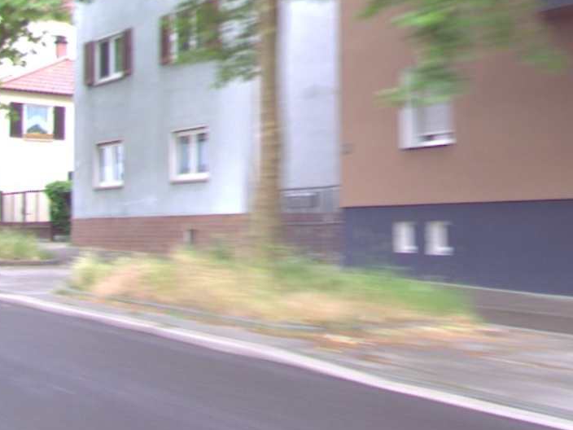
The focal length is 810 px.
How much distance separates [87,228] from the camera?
27142 millimetres

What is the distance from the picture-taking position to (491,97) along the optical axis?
45.2ft

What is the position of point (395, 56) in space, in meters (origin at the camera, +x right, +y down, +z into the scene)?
(2.11, -3.01, 15.73)

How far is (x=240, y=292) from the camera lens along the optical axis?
890cm

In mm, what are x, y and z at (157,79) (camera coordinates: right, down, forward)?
(-3440, -3663, 23694)

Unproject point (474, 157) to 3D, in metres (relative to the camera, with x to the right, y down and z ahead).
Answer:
(3.30, -0.98, 14.12)

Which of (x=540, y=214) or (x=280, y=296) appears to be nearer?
(x=280, y=296)

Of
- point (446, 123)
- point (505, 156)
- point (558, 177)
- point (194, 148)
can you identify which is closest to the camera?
point (558, 177)

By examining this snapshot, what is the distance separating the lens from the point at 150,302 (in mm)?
10321

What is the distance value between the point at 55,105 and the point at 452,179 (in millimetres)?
24792

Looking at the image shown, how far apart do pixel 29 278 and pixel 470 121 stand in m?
8.35

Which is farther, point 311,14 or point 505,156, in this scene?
point 311,14

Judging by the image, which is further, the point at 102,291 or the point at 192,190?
the point at 192,190

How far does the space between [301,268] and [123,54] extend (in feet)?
56.6

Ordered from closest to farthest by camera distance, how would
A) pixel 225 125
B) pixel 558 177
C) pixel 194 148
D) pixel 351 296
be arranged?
pixel 351 296, pixel 558 177, pixel 225 125, pixel 194 148

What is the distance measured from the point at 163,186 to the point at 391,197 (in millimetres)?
9175

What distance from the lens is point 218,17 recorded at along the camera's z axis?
13.3 metres

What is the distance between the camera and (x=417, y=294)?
9.54 metres

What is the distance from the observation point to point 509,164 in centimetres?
1350

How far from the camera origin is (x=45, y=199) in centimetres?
3557

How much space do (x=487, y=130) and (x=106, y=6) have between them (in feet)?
52.2

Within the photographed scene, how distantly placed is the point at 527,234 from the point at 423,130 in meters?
3.37

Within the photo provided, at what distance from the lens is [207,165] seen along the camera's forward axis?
21.6m
